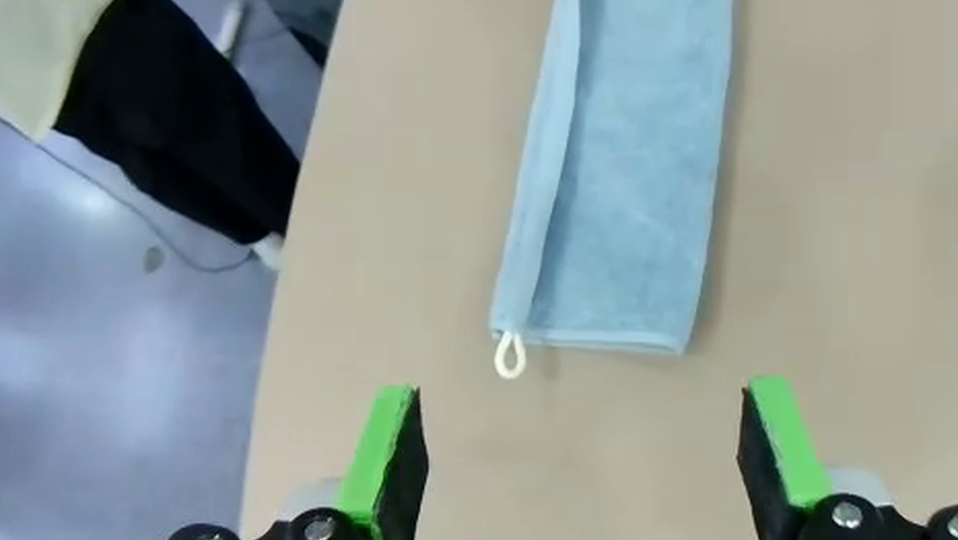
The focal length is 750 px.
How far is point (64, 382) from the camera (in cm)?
187.7
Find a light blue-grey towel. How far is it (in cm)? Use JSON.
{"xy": [606, 250], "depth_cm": 54.0}
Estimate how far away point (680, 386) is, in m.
0.490
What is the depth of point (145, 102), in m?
1.058
